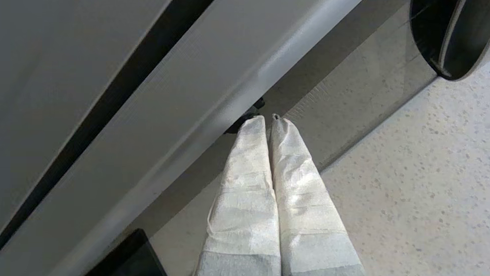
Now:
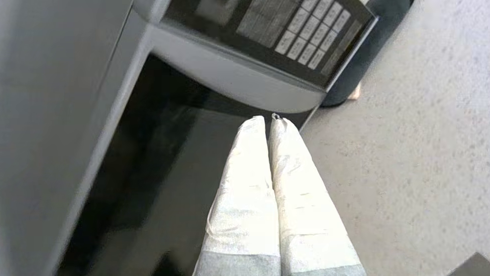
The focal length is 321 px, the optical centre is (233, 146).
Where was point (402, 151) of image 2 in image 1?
out of view
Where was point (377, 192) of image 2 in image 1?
[482, 189]
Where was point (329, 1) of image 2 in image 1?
out of view
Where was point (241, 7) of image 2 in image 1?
out of view
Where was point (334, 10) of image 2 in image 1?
out of view
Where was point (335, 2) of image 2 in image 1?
out of view
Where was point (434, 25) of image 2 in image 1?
out of view
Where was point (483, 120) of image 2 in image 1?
out of view
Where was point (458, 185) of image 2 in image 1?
out of view
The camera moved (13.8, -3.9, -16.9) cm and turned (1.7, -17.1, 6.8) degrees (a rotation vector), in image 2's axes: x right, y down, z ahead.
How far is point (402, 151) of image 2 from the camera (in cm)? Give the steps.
In image 1: out of view, so can't triangulate
Depth ≈ 36.1 cm
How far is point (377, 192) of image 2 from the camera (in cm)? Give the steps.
In image 1: (482, 189)
Lens distortion: small
Corrected for the turn = (482, 189) rotated by (-1.7, 17.1, -6.8) degrees = (697, 169)
Parallax in x = 697 − 377 = 320 px
Pixels from centre = 697 − 233 = 464 px
Depth = (focal length × move right − pixels from centre × move ahead) / parallax = (321 × 13.8 − 464 × (-16.9)) / 320 = (4429.8 − (-7841.6)) / 320 = 12271.4 / 320 = 38.3 cm
